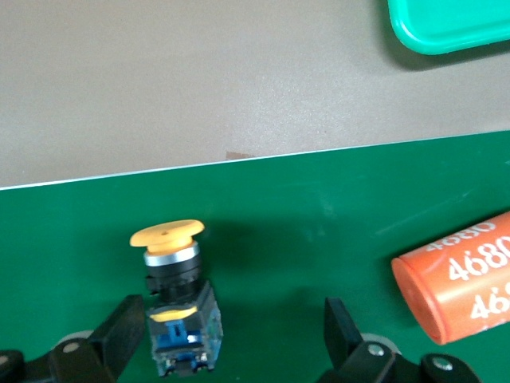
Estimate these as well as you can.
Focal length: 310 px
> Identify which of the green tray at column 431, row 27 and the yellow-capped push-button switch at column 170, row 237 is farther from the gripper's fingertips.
the green tray
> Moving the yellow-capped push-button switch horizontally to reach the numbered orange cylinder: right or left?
right
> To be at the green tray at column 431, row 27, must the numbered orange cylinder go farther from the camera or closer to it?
farther
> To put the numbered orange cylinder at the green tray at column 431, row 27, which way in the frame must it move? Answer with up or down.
up
